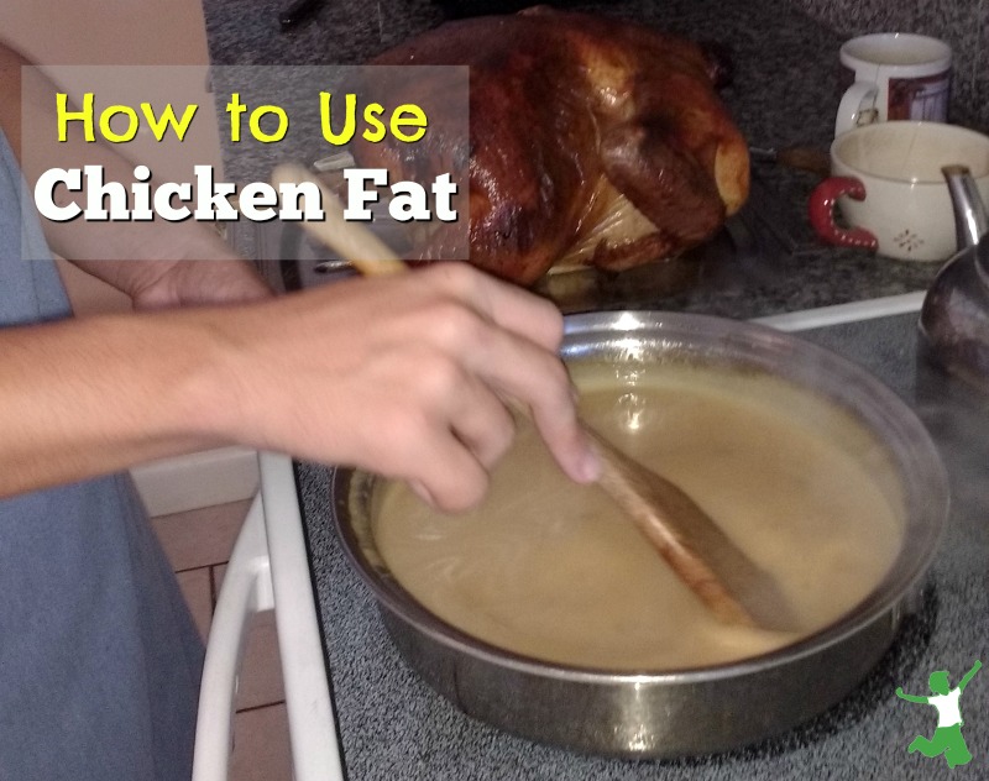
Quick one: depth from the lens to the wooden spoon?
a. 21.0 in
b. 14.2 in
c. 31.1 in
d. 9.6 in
c.
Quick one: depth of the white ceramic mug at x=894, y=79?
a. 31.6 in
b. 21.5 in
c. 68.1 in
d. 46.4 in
d.
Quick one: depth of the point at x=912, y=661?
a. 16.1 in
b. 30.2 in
b.
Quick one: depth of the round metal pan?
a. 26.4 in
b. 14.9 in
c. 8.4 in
a.
